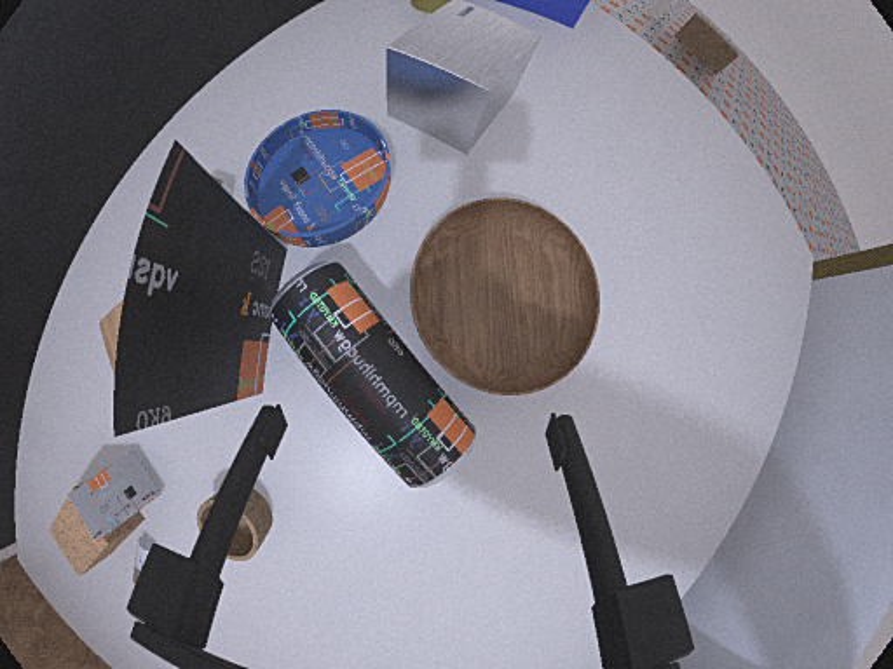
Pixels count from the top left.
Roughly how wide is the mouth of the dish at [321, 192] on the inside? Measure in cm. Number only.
9.8
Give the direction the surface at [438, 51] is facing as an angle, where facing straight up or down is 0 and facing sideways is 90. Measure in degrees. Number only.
0
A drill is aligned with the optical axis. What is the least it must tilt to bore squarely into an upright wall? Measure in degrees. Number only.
82
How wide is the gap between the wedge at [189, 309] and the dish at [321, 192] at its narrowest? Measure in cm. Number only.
0.4
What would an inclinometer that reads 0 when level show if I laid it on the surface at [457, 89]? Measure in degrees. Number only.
90
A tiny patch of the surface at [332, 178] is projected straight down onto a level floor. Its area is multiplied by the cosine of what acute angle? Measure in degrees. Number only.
0
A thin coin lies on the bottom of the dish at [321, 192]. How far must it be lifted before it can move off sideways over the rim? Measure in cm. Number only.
1.9
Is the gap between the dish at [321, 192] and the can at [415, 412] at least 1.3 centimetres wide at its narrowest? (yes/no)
Yes.
